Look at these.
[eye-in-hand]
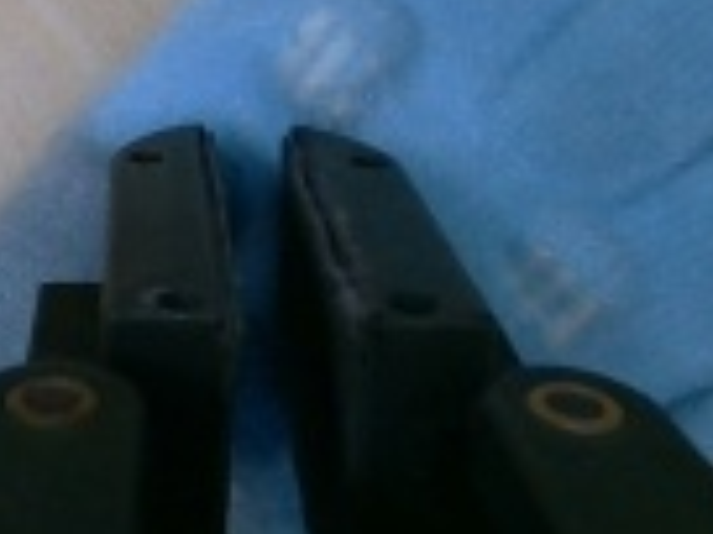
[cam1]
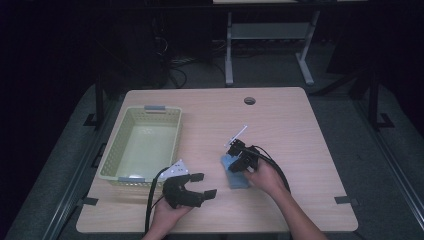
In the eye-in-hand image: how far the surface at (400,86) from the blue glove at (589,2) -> Best guess: 2.3 cm.
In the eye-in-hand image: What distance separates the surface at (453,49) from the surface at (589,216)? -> That's roughly 1.8 cm.
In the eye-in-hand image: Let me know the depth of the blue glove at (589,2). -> Around 11.2 cm.
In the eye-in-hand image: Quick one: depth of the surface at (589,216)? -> Around 10.3 cm.
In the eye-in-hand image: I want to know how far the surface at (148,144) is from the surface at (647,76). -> About 5.1 cm.
